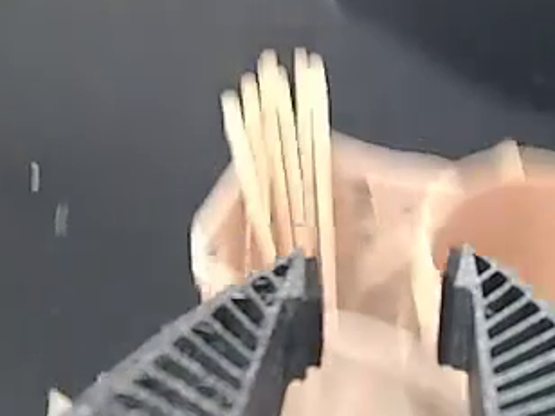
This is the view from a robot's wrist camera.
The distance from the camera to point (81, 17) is 0.53 m.
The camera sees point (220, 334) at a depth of 0.11 m.
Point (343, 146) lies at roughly 0.47 m from the camera.
